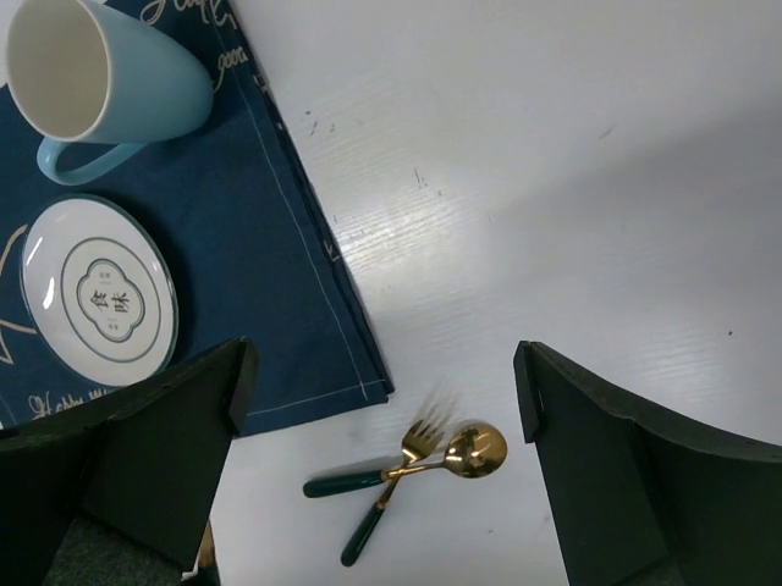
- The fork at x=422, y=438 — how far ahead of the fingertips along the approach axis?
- 6.9 cm.
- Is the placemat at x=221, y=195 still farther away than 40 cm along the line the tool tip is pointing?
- No.
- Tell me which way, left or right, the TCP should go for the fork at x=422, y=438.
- Right.
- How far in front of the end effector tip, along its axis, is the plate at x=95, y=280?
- 20.2 cm.
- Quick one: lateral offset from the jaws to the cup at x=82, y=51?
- 19.5 cm left.
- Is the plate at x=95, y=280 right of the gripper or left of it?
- Left.
